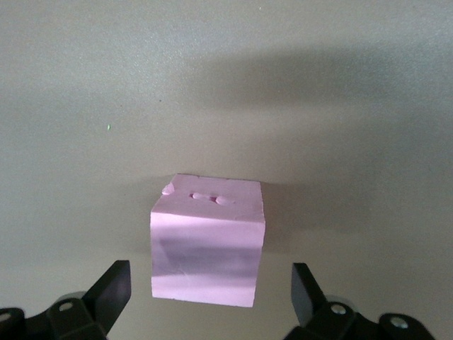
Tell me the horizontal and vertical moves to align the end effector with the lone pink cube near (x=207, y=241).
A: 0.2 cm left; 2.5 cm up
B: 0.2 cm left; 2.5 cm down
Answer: A
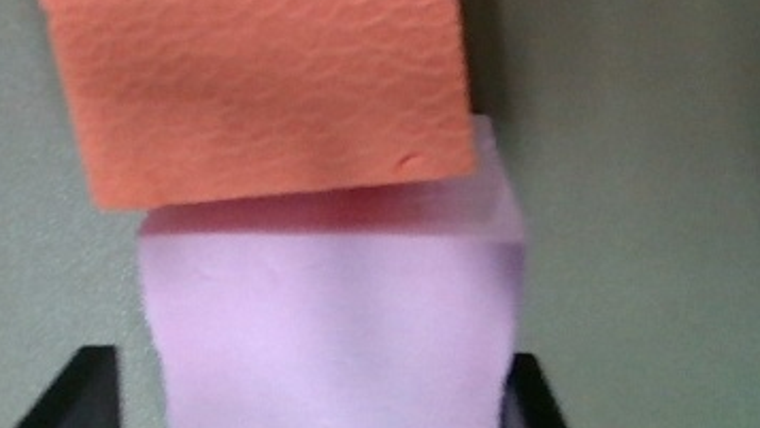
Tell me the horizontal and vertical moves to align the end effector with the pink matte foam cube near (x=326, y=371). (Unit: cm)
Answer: 0.5 cm right; 2.0 cm up
